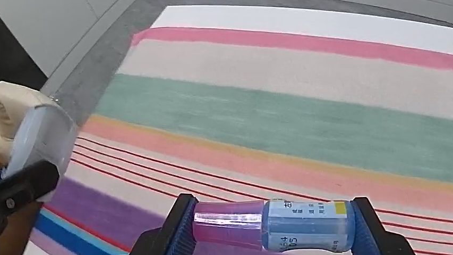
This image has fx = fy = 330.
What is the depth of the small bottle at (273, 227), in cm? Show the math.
Physical size ≈ 1.7 cm
Edges: (273, 251), (274, 199)
Apparent size = √((274 − 273)² + (251 − 199)²) = 52 px
Depth = focal length × physical size ÷ apparent size = 330 × 1.7 ÷ 52 = 10.8 cm
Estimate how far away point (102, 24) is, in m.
1.389
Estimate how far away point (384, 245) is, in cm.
8.4
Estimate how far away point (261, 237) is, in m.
0.100
